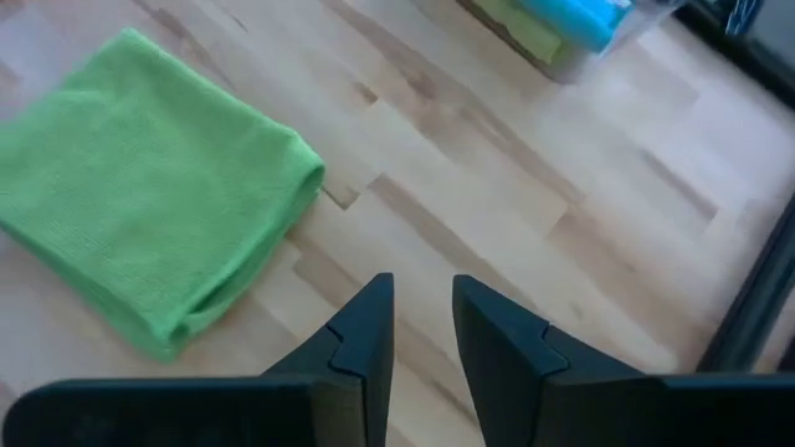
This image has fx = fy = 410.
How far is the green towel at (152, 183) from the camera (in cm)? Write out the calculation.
Actual size ≈ 18.8 cm
Edge pixels: (51, 93), (255, 274)
Size in the image = √((255 − 51)² + (274 − 93)²) = 273 px
Depth = focal length × actual size ÷ size in the image = 410 × 18.8 ÷ 273 = 28.2 cm
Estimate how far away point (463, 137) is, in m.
0.326
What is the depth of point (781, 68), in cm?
36.9
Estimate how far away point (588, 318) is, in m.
0.304
